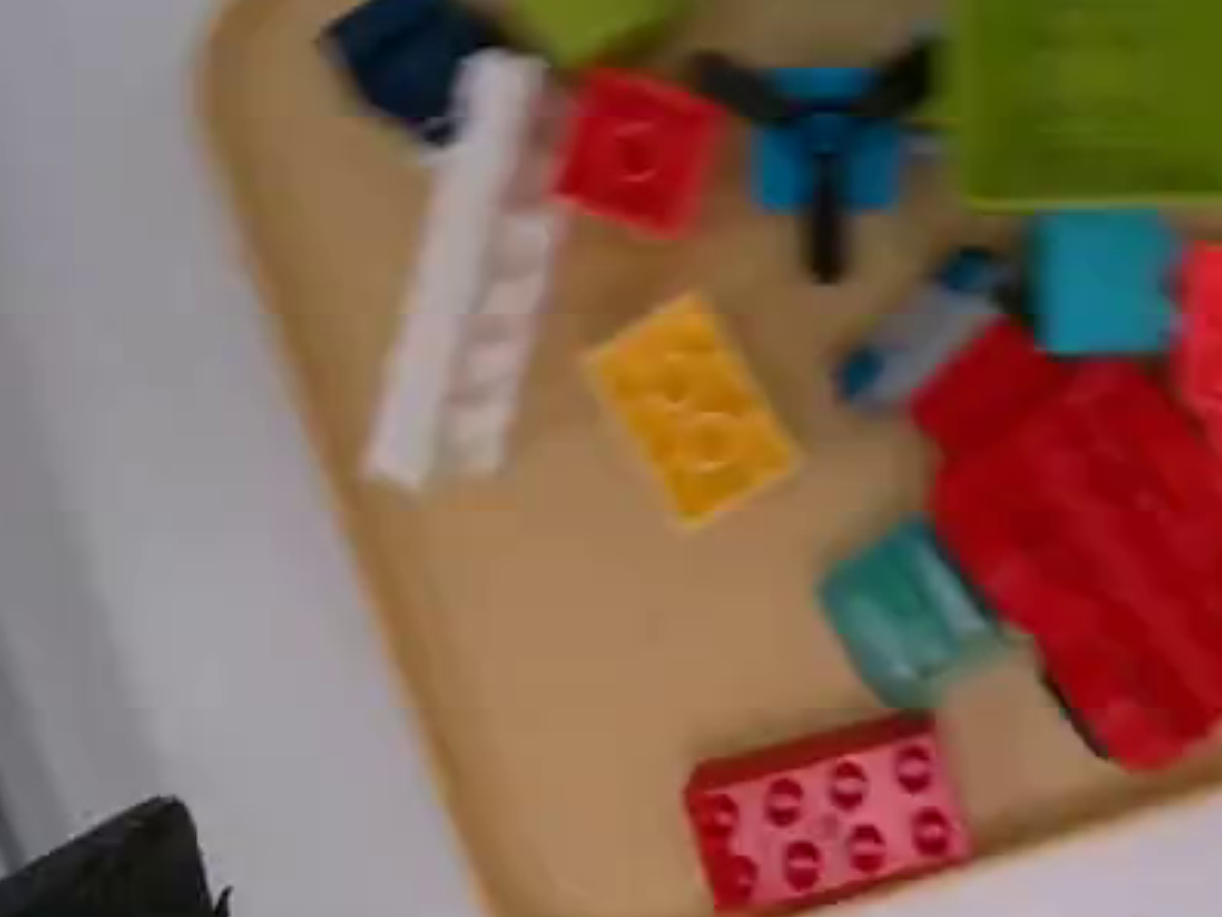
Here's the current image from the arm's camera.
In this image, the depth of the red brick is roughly 11.3 inches.
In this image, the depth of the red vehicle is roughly 10.5 inches.
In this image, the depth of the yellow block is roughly 11.0 inches.
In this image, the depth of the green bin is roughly 10.4 inches.
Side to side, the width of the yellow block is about 1.3 inches.
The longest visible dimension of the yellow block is 1.9 inches.
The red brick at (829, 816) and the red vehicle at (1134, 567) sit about 3.7 inches from each other.
